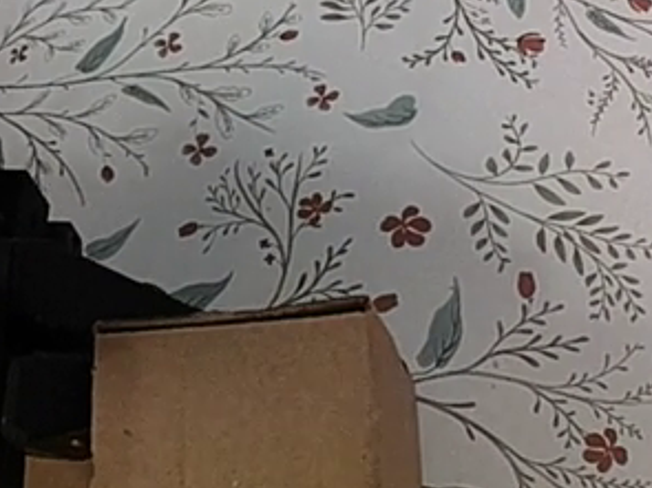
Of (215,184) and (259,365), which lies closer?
(259,365)

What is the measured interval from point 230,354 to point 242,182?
15.2cm

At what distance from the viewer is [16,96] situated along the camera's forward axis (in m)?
0.34

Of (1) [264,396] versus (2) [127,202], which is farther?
(2) [127,202]

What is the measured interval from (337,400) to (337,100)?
7.10 inches

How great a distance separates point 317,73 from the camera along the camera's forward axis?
30.7 centimetres

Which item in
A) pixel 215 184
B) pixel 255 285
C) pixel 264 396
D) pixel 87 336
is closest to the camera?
pixel 264 396

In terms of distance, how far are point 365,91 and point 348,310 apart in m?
0.17

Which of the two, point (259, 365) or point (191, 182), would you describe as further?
point (191, 182)

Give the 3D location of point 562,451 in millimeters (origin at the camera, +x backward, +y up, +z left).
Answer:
(-228, -67, -75)

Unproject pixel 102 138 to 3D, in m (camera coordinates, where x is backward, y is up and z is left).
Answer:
(-0.318, 0.046, 0.098)

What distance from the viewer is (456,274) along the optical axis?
26.0cm

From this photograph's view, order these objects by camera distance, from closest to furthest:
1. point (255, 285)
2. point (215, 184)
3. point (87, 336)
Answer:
point (87, 336) < point (255, 285) < point (215, 184)

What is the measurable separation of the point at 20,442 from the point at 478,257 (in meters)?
0.17

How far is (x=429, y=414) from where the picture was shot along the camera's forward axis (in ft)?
0.80

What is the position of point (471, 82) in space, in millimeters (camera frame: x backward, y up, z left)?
(-290, 63, -58)

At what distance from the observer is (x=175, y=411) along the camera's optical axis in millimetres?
147

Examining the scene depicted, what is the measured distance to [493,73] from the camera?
0.948 ft

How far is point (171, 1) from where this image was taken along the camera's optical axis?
1.127 feet

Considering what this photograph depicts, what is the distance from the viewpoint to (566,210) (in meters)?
0.26

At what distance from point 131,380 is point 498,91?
193 mm

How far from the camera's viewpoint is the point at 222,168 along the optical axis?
29.8cm

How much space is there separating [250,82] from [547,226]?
0.14 meters
